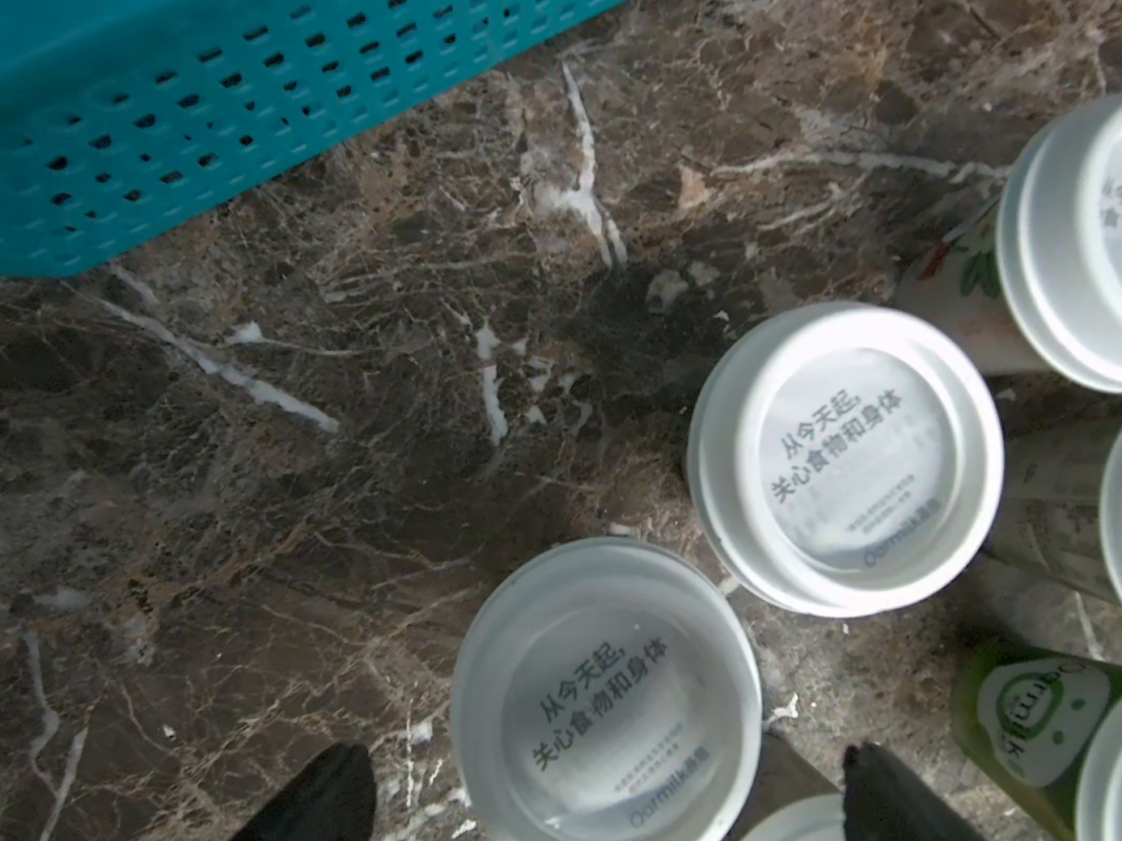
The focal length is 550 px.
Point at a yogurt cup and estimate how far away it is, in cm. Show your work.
Location: (607, 685)
Edges: (451, 712), (759, 725)
Apparent size = √((759 - 451)² + (725 - 712)²) = 308 px
True size ≈ 6.5 cm
Depth = focal length × true size / apparent size = 550 × 6.5 / 308 = 11.6 cm
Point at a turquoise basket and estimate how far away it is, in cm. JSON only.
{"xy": [57, 119], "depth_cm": 10.9}
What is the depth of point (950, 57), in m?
0.21
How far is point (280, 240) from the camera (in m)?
0.18
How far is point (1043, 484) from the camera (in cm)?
17.1
